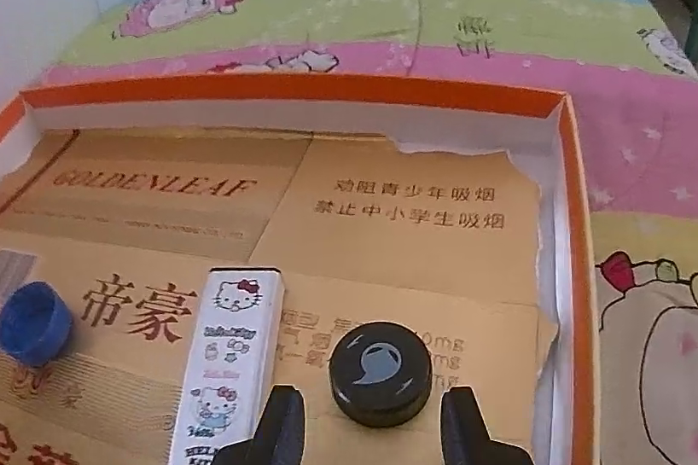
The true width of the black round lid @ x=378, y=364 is 1 in.
